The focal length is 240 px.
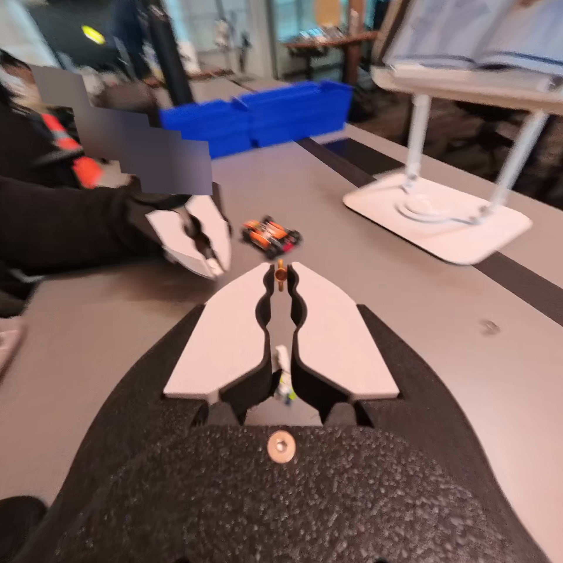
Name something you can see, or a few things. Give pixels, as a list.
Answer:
- orange car (270,236)

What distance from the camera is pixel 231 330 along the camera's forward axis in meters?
0.083

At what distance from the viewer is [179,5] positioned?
13.803 feet

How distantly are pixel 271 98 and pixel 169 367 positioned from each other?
0.942 m

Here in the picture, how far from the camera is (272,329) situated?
25.9cm

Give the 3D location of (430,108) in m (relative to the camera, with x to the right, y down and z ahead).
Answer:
(2.006, -2.322, 3.178)

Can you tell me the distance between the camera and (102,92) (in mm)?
179

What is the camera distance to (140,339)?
0.878ft

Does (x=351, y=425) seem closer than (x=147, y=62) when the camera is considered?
Yes

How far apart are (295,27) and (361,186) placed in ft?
19.491

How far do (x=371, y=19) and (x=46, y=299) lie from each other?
5145 millimetres

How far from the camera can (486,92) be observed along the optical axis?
0.229 m

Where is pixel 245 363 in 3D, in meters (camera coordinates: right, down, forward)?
(-0.011, 0.025, 0.072)

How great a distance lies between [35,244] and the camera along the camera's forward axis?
1.108 feet

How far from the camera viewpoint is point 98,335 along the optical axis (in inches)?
10.95

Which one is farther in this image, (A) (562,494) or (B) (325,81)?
(B) (325,81)

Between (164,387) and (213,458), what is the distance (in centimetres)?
2.6

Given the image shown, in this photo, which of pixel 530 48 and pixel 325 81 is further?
pixel 325 81
